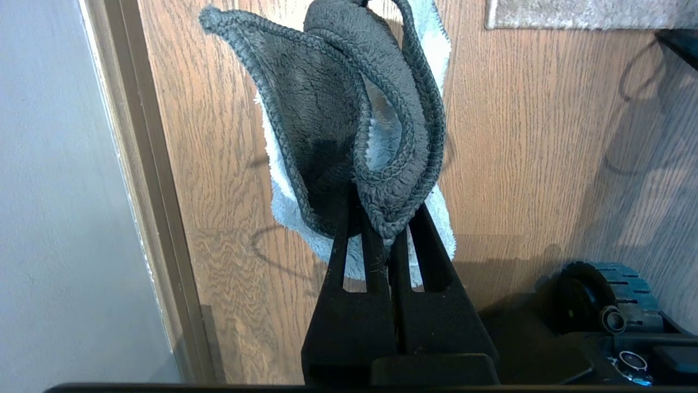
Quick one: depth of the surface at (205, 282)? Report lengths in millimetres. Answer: Around 575 mm.
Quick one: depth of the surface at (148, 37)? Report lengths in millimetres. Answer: Around 424 mm.
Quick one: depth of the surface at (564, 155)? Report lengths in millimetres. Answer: Around 474 mm.
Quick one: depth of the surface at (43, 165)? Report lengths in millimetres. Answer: Around 318 mm.
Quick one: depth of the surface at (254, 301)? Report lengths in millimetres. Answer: Around 587 mm.
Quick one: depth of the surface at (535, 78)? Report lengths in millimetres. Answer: Around 435 mm.
